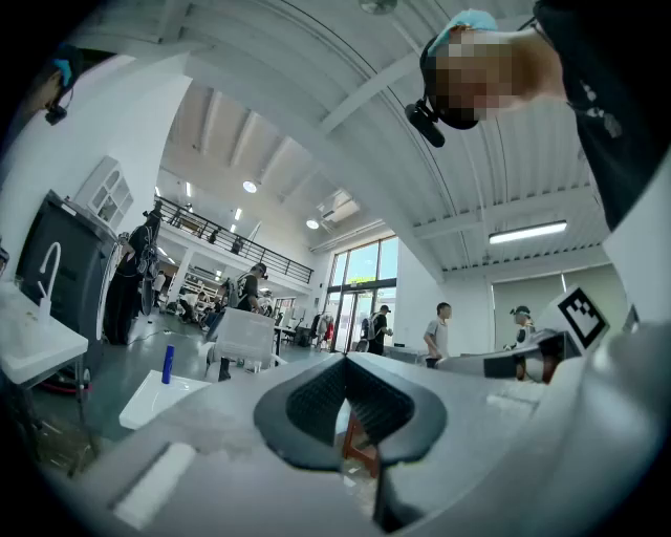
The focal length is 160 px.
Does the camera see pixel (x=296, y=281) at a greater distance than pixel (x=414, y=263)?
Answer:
Yep.
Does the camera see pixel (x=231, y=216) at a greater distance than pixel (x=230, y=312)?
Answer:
Yep.
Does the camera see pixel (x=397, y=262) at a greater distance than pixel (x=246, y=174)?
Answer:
Nope.
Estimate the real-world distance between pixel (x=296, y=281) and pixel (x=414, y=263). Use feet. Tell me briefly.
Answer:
Just about 15.7 feet.
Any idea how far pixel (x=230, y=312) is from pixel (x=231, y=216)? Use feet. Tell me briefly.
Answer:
About 23.8 feet apart.
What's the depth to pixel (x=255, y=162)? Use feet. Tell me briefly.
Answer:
Pixel (x=255, y=162) sits about 16.4 feet away.
